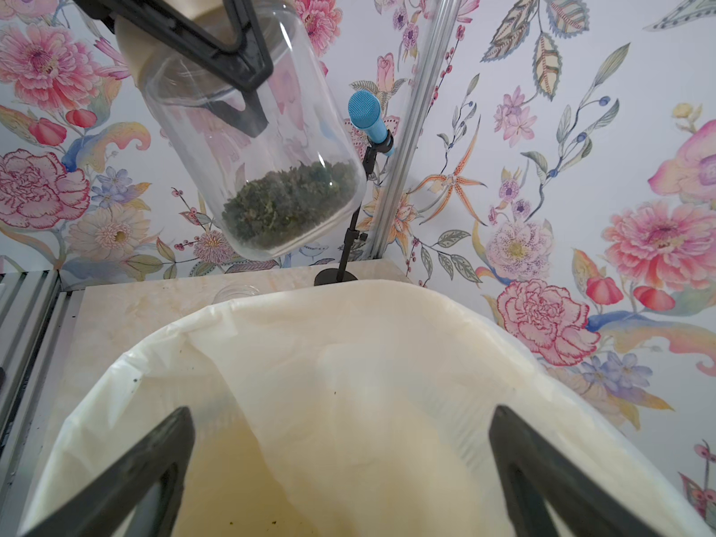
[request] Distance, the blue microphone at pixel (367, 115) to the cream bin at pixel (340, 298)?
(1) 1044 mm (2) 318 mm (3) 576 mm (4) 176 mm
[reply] 2
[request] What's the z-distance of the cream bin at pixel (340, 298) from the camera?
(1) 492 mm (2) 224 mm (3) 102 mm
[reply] 2
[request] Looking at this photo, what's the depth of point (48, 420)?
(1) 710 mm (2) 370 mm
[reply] 2
